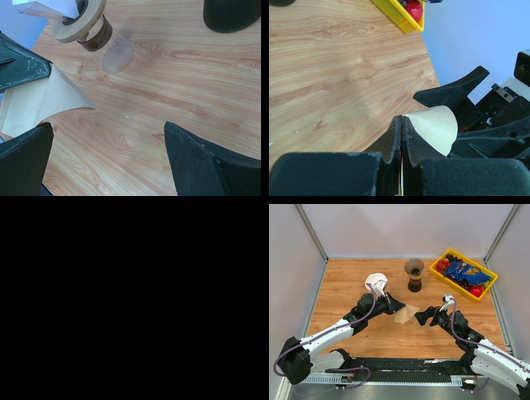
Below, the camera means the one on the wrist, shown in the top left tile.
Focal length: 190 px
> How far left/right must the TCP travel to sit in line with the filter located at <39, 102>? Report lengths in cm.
Approximately 6.2 centimetres left.
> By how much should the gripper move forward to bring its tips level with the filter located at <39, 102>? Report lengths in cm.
About 3.7 centimetres, forward only.
